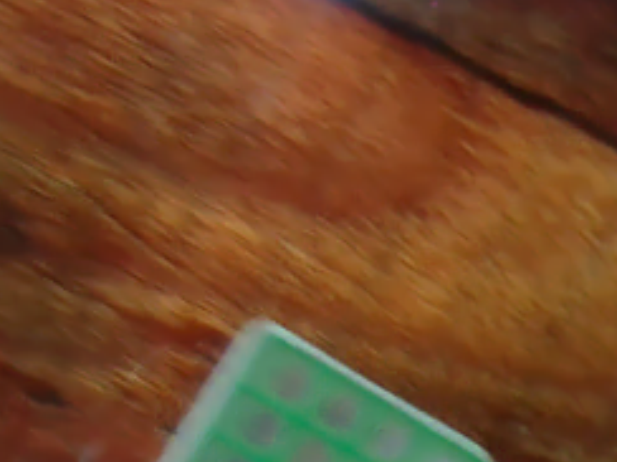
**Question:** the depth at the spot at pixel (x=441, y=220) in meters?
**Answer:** 0.497

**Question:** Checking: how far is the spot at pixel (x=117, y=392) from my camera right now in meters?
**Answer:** 0.475

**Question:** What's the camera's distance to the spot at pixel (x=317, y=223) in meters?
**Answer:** 0.491

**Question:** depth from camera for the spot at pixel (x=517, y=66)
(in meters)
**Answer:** 0.506

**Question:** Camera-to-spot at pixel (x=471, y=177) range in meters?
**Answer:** 0.500

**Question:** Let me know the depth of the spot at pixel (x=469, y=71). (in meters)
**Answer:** 0.504

